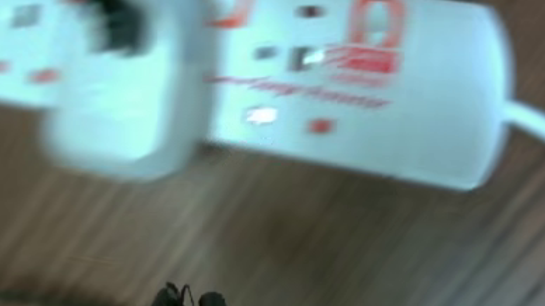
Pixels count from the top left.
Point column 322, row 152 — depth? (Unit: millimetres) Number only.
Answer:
180
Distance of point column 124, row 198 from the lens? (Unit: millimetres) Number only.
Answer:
204
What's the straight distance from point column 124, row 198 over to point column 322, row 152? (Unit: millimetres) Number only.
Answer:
93
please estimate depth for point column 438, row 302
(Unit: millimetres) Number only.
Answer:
203
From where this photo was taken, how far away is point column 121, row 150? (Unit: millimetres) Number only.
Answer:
151
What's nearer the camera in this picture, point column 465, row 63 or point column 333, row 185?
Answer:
point column 465, row 63
